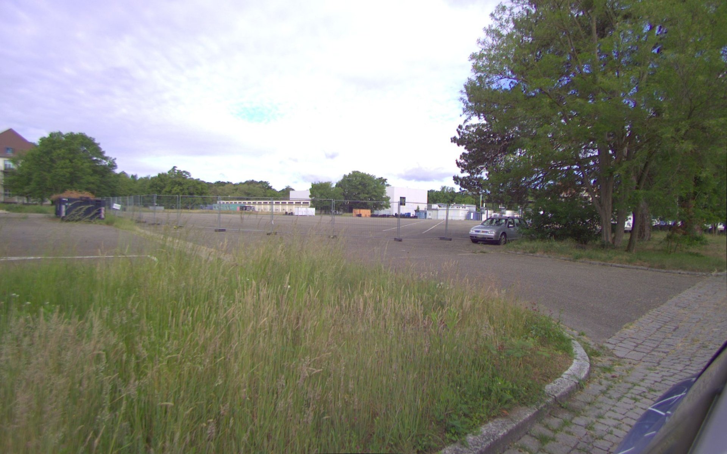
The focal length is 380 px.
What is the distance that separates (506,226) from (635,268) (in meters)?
7.56

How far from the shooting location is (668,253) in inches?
577

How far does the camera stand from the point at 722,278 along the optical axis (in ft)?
35.0

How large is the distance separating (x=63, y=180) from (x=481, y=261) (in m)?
70.1

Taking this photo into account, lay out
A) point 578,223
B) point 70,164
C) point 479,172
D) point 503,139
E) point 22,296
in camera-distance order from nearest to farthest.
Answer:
point 22,296, point 578,223, point 479,172, point 503,139, point 70,164

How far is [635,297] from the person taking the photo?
290 inches

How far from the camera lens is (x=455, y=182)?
78.7 ft

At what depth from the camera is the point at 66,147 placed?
2476 inches

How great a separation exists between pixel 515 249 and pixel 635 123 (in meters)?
6.22

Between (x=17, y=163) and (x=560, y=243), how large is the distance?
92800 mm

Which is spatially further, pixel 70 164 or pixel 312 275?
pixel 70 164

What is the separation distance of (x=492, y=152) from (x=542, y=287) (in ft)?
53.4

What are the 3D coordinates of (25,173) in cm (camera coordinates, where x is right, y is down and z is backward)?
(-6414, -911, -7249)

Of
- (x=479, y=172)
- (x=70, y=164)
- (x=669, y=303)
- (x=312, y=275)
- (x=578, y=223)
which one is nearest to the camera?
(x=312, y=275)

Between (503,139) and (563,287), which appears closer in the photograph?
(563,287)

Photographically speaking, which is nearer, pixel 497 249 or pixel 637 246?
pixel 497 249

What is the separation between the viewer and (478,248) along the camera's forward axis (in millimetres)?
16459

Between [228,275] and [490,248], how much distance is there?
1448 centimetres

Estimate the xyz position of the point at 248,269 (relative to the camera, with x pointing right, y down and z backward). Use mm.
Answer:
(-1307, 538, -4445)

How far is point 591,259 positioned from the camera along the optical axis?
13.3 meters

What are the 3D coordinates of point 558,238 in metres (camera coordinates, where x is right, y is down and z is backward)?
(9.00, 0.69, -16.96)

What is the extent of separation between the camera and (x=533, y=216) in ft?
56.9

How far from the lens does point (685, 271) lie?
11553 mm
